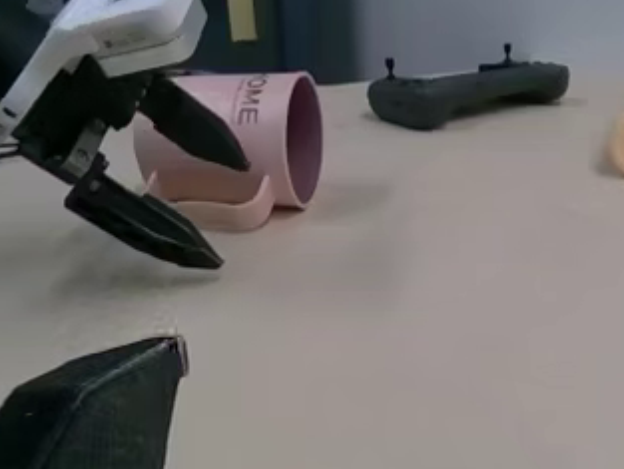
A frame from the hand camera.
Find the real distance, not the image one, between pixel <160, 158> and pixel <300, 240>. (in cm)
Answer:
Approximately 9.1cm.
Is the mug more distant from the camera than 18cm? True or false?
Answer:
true
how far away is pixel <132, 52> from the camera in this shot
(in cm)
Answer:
Somewhere near 33.6cm.
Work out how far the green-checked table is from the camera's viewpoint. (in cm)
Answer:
No green-checked table in view, so I can't say.
